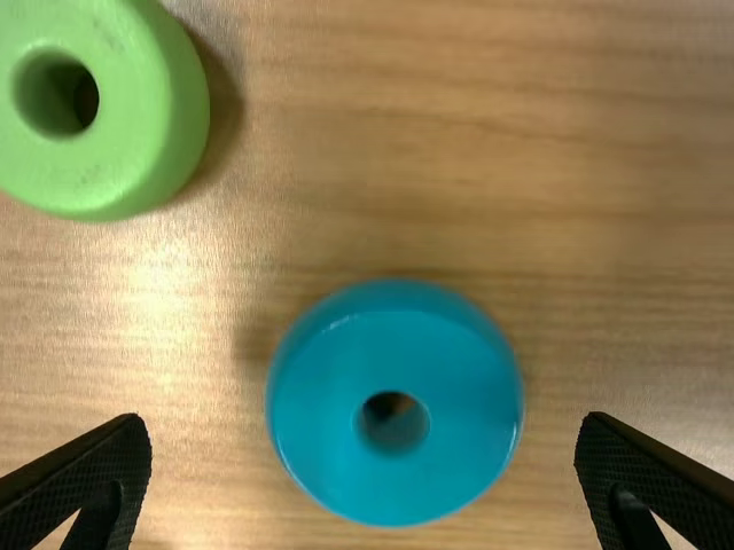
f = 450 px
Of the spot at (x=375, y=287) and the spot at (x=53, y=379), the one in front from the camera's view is the spot at (x=375, y=287).
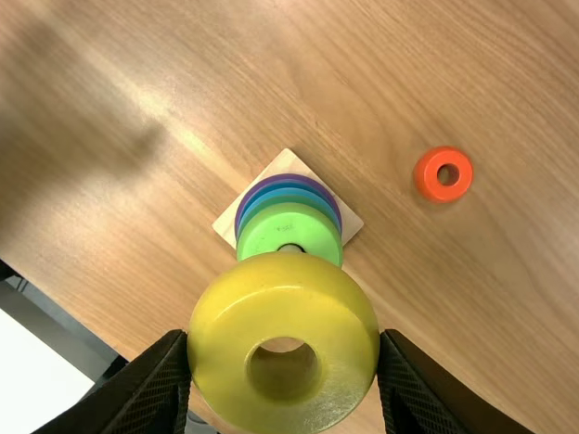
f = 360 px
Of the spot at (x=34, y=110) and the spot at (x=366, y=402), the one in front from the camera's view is the spot at (x=34, y=110).
